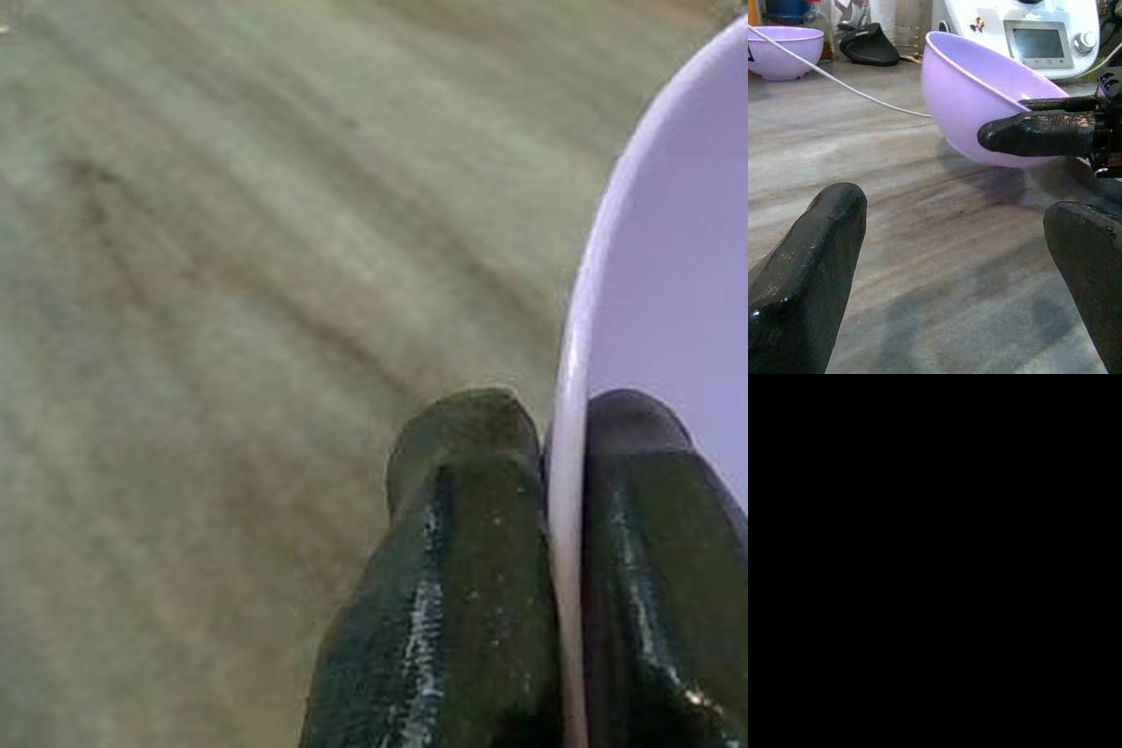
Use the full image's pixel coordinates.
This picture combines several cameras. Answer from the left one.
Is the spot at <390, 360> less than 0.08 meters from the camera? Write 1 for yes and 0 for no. 0
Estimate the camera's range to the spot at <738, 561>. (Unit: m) 0.063 meters.
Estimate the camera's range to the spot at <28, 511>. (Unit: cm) 16.6 centimeters.
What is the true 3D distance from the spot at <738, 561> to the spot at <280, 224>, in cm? 19.0 centimeters.
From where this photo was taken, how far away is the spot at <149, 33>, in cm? 32.2 centimeters.
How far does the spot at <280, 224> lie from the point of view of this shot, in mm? 240 millimeters.
